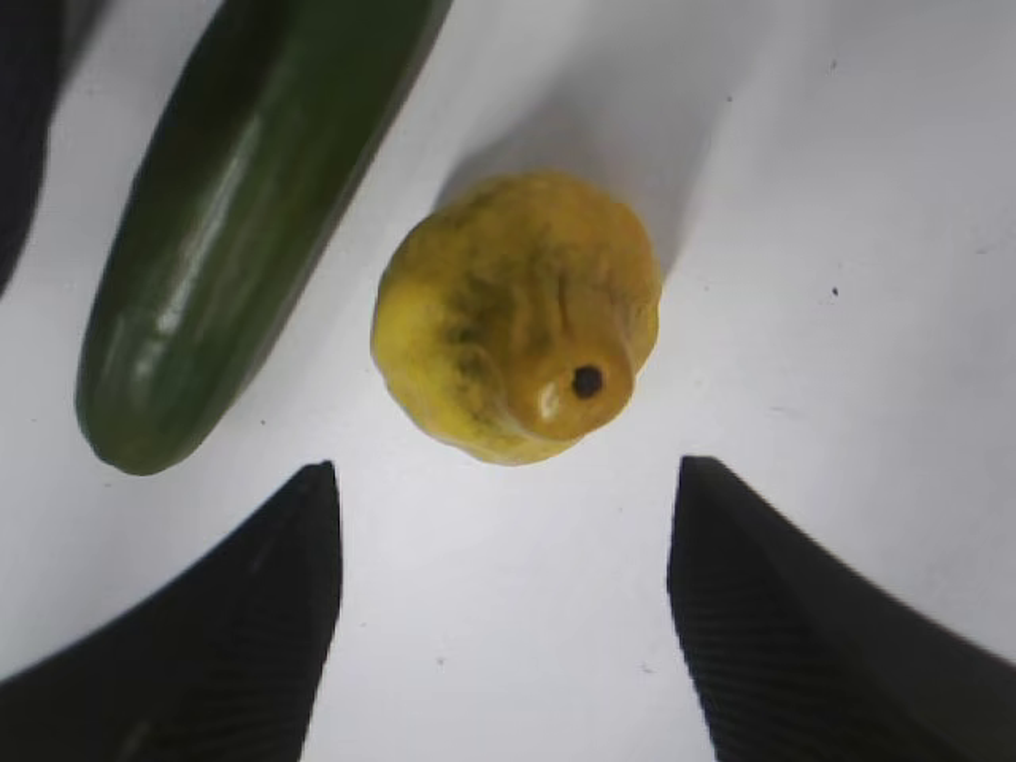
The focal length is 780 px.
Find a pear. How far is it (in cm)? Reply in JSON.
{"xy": [516, 318], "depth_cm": 15.8}
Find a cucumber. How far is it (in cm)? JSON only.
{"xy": [238, 223], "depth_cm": 19.8}
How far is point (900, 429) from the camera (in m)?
0.23
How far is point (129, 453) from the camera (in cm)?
22.0
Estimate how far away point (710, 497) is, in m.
0.10
